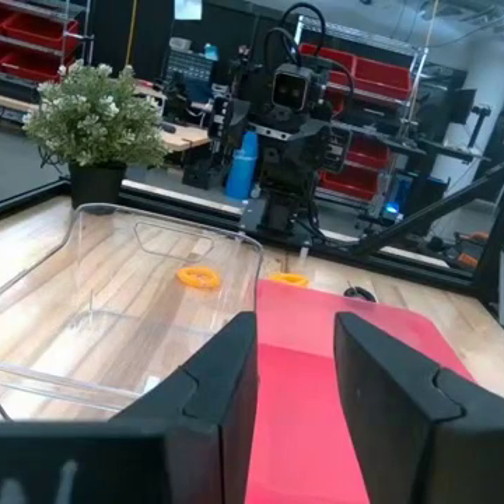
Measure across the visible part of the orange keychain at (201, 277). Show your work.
Physical size ≈ 5.4 cm
Edges: (178, 277), (219, 277)
Apparent size = 219 - 178 = 41 px
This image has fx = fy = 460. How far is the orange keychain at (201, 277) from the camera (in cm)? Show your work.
Distance = focal length * physical size / apparent size = 460 * 5.4 / 41 = 60.6 cm
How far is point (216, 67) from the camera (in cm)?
362.1
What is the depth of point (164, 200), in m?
0.84
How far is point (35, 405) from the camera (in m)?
0.30
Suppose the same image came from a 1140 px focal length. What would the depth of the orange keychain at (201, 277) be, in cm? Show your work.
Distance = focal length * physical size / apparent size = 1140 * 5.4 / 41 = 150.1 cm
